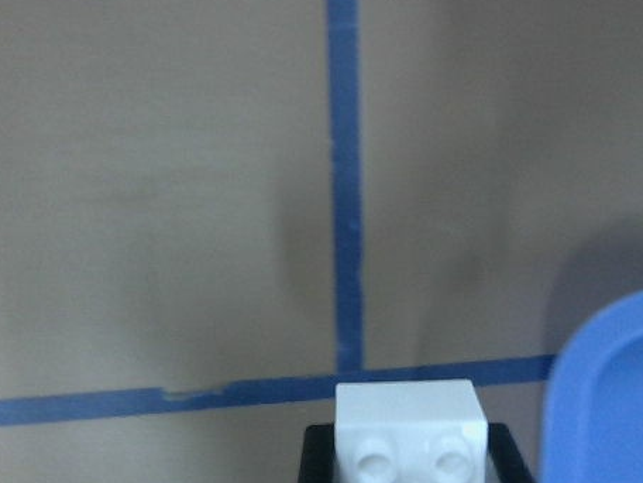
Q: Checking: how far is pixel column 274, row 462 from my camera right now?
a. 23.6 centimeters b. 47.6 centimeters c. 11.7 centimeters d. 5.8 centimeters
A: a.
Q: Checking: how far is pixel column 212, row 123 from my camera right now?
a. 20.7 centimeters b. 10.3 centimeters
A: a.
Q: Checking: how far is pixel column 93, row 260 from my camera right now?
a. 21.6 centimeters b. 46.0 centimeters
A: a.
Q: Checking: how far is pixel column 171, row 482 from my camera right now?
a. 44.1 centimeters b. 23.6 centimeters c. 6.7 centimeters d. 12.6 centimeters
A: b.
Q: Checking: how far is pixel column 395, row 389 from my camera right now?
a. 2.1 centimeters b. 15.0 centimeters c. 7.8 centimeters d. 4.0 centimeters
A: b.
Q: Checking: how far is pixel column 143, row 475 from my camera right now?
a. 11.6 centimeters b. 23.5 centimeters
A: b.
